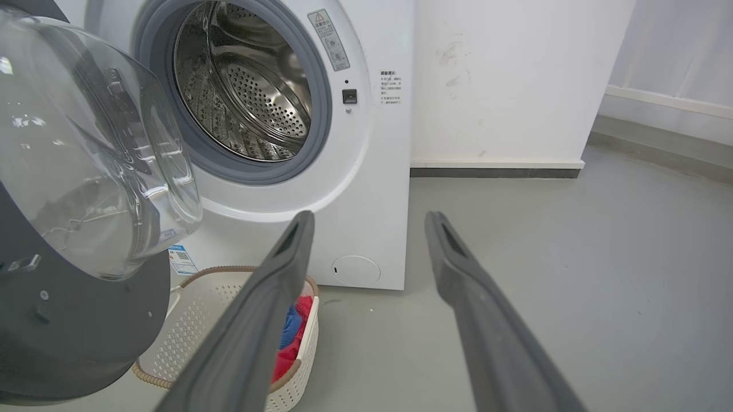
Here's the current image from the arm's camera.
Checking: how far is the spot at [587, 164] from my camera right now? approximately 115.9cm
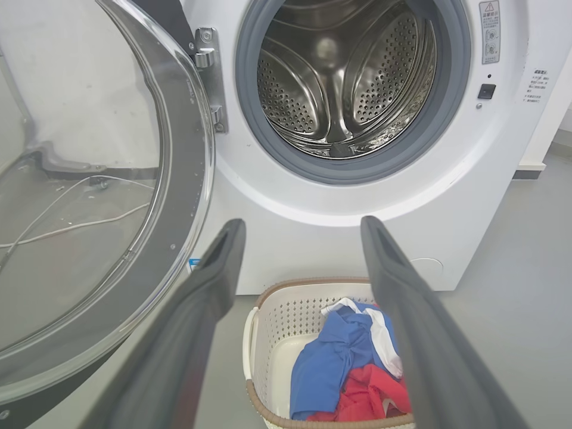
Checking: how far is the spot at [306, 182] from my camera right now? approximately 51.2cm
